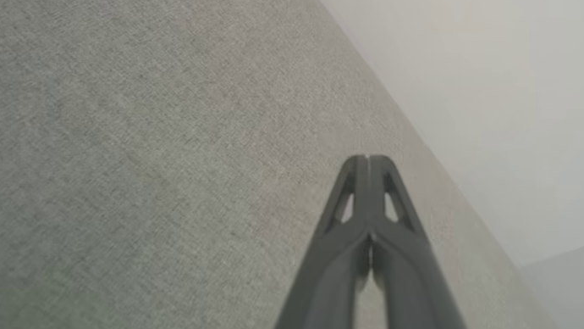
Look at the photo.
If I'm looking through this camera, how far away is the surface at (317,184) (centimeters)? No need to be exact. Roughly 28 centimeters
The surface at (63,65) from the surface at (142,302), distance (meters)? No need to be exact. Roughly 0.10 meters
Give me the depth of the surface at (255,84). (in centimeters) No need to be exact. Roughly 27 centimeters
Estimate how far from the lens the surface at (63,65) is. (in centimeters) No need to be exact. Roughly 19 centimeters
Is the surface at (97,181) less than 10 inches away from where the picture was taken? Yes
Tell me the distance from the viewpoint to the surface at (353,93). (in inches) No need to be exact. Roughly 15 inches
